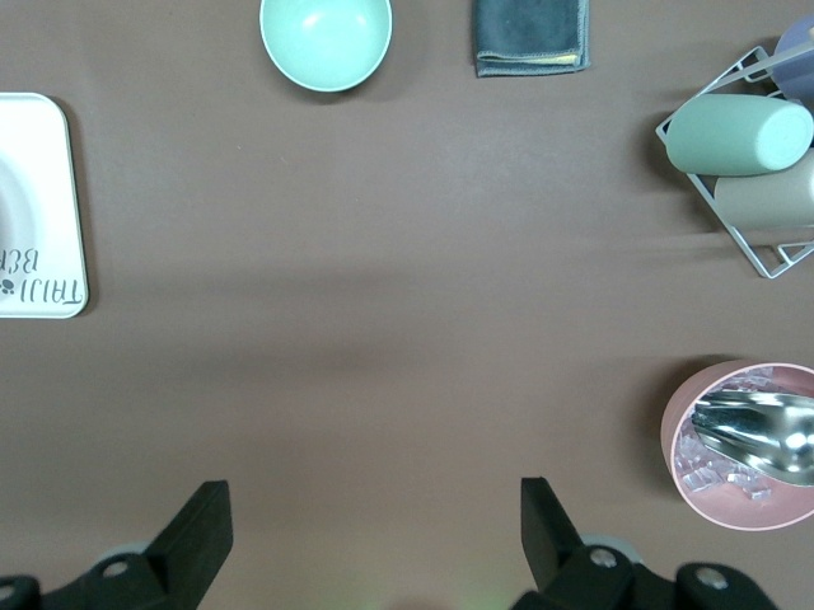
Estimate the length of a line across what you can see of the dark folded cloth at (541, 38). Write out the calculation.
Physical size: about 12.4 cm
Edges: (473, 38), (588, 38)
Apparent size = 588 - 473 = 115 px
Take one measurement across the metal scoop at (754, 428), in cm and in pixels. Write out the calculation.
Physical size: about 8.8 cm
Edges: (752, 468), (756, 392)
Apparent size = sqrt((756 - 752)^2 + (468 - 392)^2) = 76 px
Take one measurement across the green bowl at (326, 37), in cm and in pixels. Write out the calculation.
Physical size: about 13.1 cm
Edges: (265, 46), (388, 46)
Apparent size = 388 - 265 = 123 px
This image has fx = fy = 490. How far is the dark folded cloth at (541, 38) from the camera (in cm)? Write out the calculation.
Depth = focal length * physical size / apparent size = 490 * 12.4 / 115 = 52.8 cm
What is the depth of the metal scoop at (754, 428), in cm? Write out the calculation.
Depth = focal length * physical size / apparent size = 490 * 8.8 / 76 = 56.7 cm
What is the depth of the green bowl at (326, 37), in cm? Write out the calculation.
Depth = focal length * physical size / apparent size = 490 * 13.1 / 123 = 52.2 cm
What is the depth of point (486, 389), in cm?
62.1
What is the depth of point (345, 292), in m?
0.604
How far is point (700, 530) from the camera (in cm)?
64.9
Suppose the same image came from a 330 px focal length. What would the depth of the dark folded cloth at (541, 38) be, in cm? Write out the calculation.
Depth = focal length * physical size / apparent size = 330 * 12.4 / 115 = 35.6 cm
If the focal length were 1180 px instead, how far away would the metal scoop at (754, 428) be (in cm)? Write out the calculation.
Depth = focal length * physical size / apparent size = 1180 * 8.8 / 76 = 136.6 cm
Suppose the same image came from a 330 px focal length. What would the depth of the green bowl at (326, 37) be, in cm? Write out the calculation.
Depth = focal length * physical size / apparent size = 330 * 13.1 / 123 = 35.1 cm
